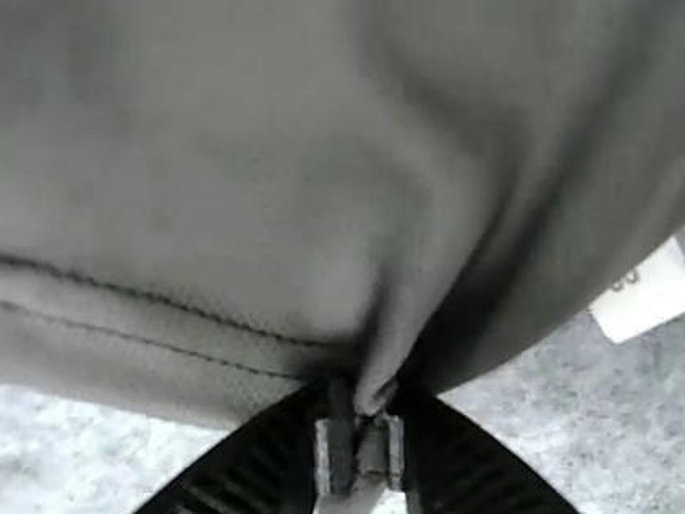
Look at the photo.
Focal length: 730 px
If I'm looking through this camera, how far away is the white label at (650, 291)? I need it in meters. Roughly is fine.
0.11 meters or so.
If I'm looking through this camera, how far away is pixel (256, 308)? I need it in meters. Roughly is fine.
0.11 meters or so.
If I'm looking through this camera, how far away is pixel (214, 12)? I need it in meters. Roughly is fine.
0.09 meters or so.
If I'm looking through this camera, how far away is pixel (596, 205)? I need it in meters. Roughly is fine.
0.10 meters or so.
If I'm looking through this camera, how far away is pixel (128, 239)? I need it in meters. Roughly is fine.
0.11 meters or so.
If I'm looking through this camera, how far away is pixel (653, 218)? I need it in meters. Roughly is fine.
0.10 meters or so.
